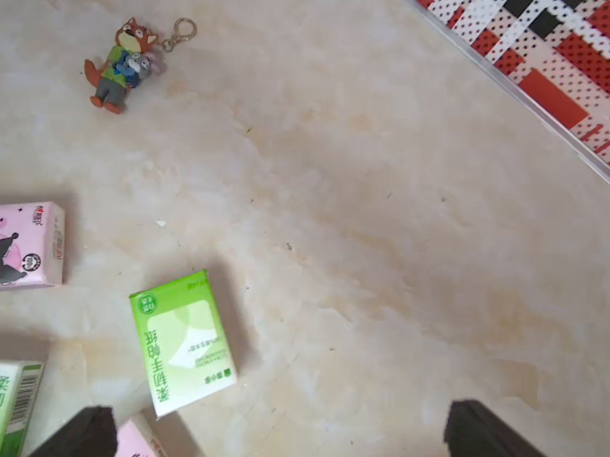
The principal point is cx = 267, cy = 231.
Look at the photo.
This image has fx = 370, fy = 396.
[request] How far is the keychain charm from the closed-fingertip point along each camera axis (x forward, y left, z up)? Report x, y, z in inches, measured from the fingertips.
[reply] (7.9, 4.6, 6.8)
